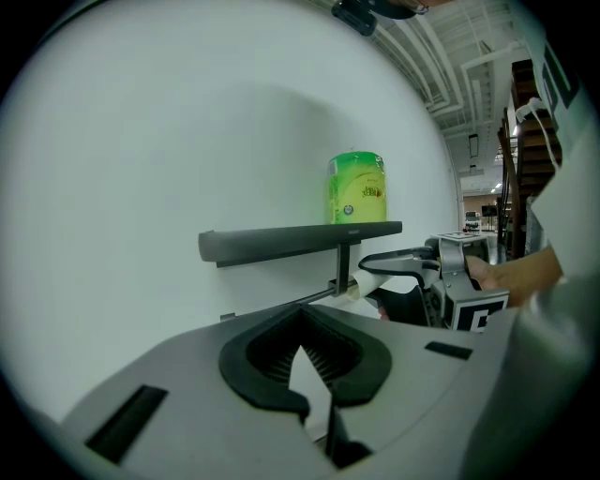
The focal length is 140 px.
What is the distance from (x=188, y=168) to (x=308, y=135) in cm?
19.9

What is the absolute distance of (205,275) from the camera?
166mm

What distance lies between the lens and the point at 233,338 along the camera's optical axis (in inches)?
2.29

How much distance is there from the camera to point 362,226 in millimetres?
157

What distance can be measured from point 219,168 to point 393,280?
0.515 m

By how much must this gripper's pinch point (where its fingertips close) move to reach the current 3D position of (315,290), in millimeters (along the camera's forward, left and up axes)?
(137, -20, -39)

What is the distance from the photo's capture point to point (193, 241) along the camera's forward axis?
0.156 metres

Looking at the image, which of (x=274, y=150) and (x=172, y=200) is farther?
(x=274, y=150)

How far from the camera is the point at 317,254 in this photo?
24.3 cm

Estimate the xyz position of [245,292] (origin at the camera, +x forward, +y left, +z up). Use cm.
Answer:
(19.2, 8.0, -7.9)

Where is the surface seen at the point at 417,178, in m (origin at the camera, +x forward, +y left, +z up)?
(0.472, -0.499, 0.258)

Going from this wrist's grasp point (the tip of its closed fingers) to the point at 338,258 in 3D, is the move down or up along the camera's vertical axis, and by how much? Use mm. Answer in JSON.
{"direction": "up", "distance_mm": 31}

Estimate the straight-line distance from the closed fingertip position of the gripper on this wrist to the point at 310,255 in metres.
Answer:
0.130

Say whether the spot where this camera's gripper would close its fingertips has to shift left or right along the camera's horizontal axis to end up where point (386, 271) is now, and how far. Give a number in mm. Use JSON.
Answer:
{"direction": "right", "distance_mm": 115}

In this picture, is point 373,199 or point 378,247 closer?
point 373,199

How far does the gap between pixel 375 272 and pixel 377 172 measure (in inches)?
5.71

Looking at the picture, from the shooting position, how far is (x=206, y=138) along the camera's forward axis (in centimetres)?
14.7

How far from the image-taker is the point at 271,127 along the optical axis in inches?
7.34

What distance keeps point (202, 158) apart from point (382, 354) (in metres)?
0.246

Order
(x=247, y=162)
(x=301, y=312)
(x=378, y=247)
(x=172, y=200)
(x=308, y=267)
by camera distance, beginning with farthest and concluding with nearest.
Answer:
(x=378, y=247) → (x=308, y=267) → (x=247, y=162) → (x=172, y=200) → (x=301, y=312)

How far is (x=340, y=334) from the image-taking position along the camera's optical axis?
0.064 metres

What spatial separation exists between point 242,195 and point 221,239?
111 mm

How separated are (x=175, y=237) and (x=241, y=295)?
0.119m

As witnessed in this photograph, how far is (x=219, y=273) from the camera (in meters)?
0.175

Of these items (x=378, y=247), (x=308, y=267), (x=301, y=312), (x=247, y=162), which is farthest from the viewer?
(x=378, y=247)

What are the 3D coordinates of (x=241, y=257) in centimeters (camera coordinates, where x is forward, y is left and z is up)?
(9.7, 4.2, -1.3)

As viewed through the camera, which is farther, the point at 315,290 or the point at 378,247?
the point at 378,247
